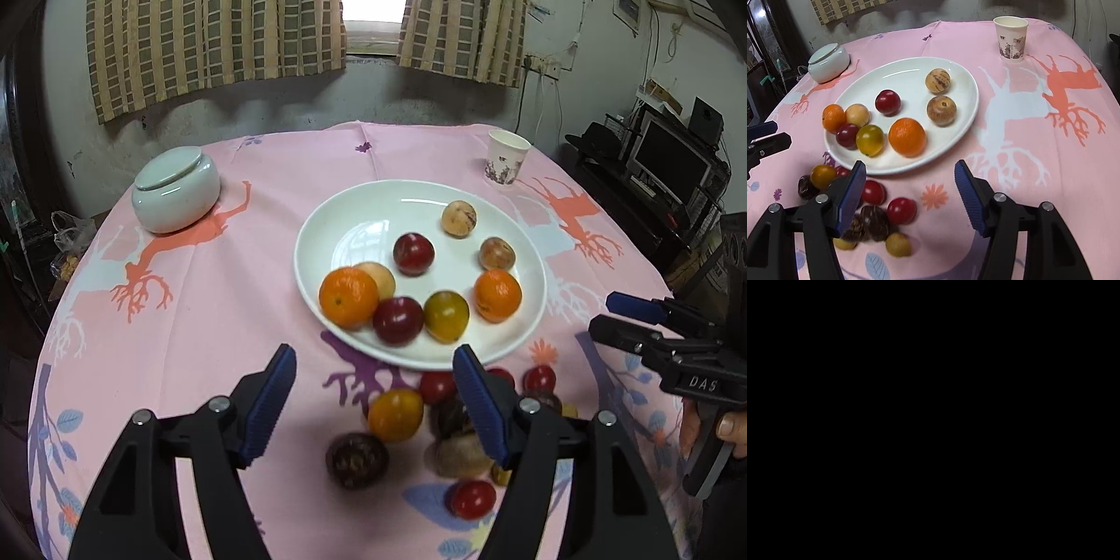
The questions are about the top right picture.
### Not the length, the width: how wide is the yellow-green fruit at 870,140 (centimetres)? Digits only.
4.0

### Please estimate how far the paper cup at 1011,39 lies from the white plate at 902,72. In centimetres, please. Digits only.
23.0

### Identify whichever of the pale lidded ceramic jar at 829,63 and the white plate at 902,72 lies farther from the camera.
pale lidded ceramic jar

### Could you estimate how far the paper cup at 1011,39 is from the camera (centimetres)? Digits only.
26.3

